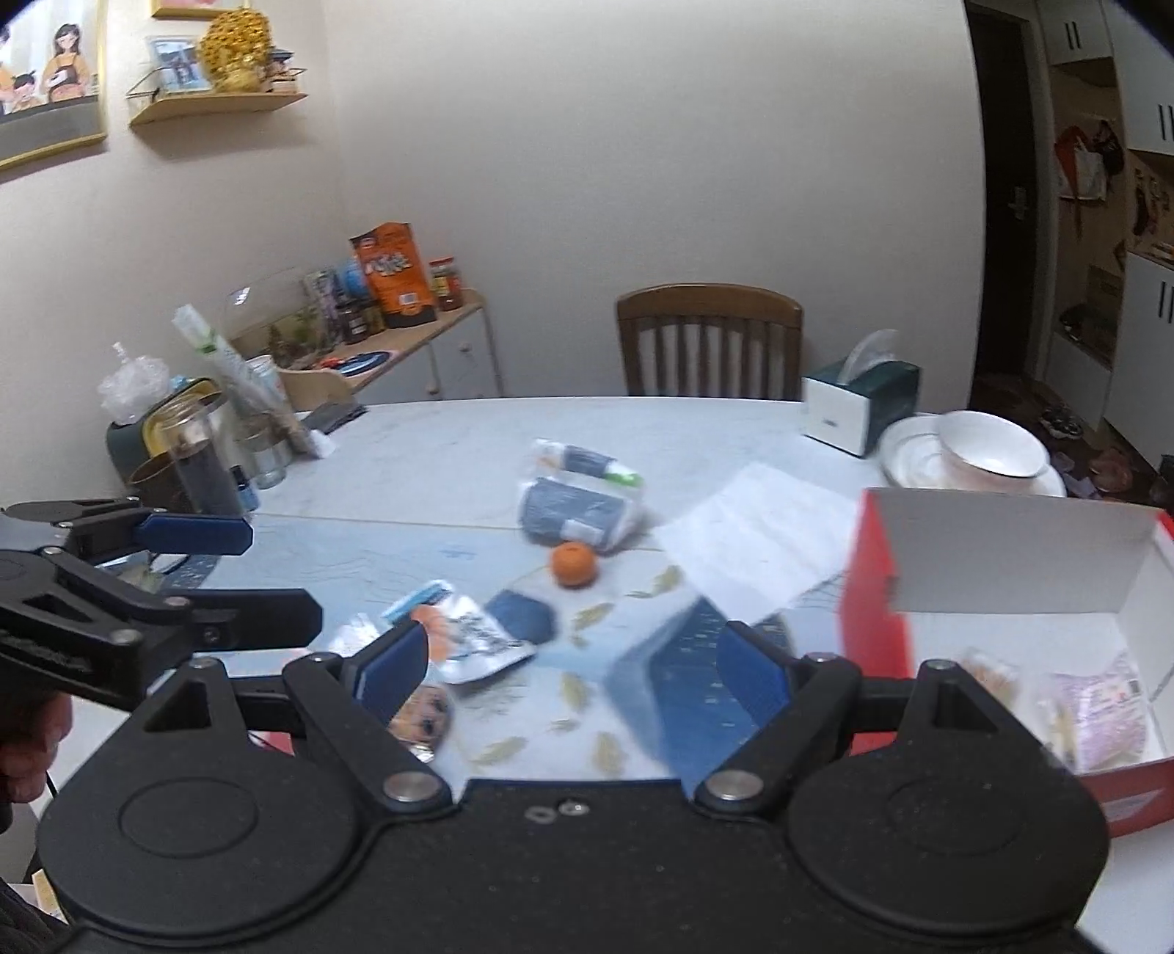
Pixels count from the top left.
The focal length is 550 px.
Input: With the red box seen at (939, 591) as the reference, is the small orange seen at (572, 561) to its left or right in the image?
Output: Left.
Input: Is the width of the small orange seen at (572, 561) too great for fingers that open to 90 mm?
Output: No.
